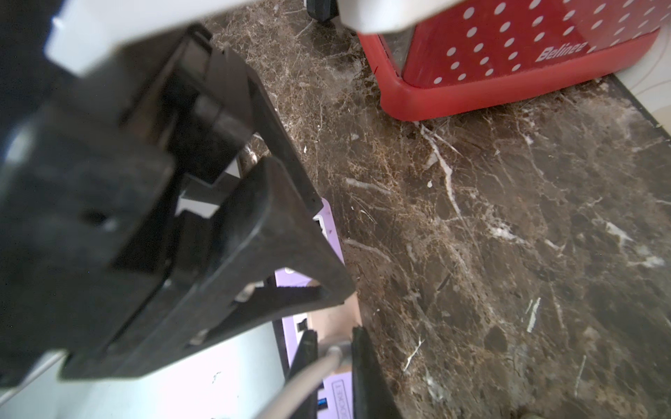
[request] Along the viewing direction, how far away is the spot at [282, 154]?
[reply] 11.9 cm
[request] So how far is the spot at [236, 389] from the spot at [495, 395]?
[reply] 17.6 cm
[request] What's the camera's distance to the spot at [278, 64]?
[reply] 26.9 cm
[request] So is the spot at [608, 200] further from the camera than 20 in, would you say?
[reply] no
